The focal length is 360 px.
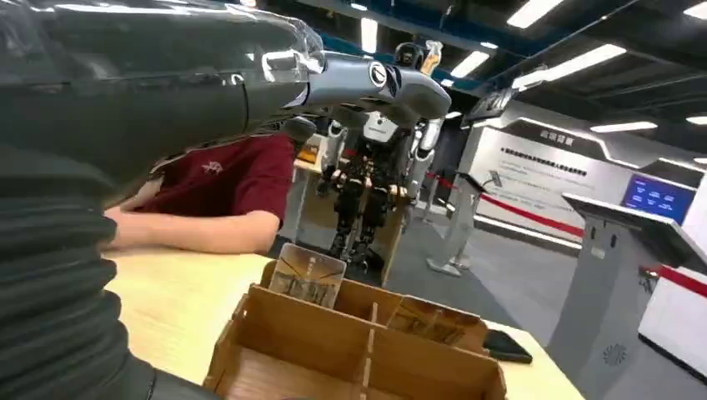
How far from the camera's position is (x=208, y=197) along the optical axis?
855 mm

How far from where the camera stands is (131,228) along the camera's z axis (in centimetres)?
55.0

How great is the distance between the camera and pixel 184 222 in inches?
23.35

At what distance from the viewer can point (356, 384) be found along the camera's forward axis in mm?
258

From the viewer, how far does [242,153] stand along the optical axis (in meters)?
0.855

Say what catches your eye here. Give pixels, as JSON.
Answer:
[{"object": "upright card", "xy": [307, 276]}, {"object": "tray", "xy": [301, 342]}]

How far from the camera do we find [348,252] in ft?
8.246

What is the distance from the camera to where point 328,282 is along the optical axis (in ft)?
0.926

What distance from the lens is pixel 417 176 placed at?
2165 mm
